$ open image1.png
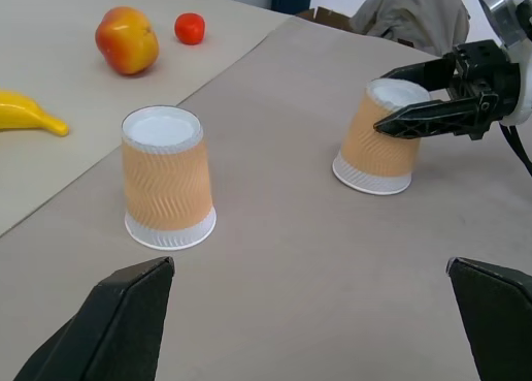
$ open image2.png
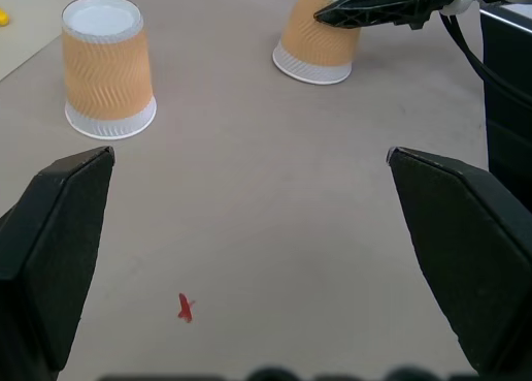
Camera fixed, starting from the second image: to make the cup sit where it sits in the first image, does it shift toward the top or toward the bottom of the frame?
toward the bottom

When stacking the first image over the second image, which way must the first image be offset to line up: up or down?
up

